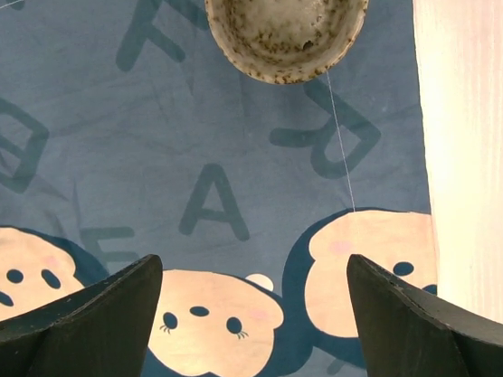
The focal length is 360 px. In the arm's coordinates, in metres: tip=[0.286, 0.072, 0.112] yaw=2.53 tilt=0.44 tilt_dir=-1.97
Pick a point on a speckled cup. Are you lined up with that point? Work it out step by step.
Speckled cup: pixel (281, 36)
Going straight down, the gripper lands at: (269, 179)
Gap right in the picture ≈ 0.006 m
Gap up in the picture ≈ 0.086 m
Picture right, in the arm's axes = (cos(yaw), sin(yaw)) = (cos(2.53), sin(2.53)) = (-0.819, 0.574)
Picture up, in the arm's axes = (-sin(yaw), cos(yaw)) = (-0.574, -0.819)
Move = gap right · picture right + gap up · picture up = 0.006 · (-0.819, 0.574) + 0.086 · (-0.574, -0.819) = (-0.054, -0.067) m
Goal = tip + move = (0.286, 0.072) + (-0.054, -0.067) = (0.232, 0.005) m
Distance to move = √((-0.054)² + (-0.067)²) = 0.086 m
Lined up (within 0.02 m)? 0.086 ≥ 0.02, so no
